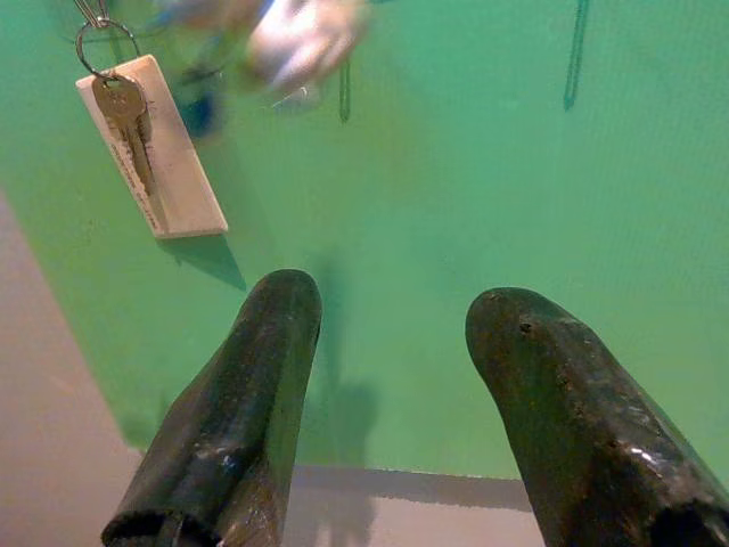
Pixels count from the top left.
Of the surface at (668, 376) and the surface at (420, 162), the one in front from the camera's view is the surface at (420, 162).
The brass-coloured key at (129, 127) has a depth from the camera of 8.2 inches.
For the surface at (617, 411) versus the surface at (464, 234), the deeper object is the surface at (464, 234).
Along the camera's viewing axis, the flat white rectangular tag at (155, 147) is 8.4 inches out.
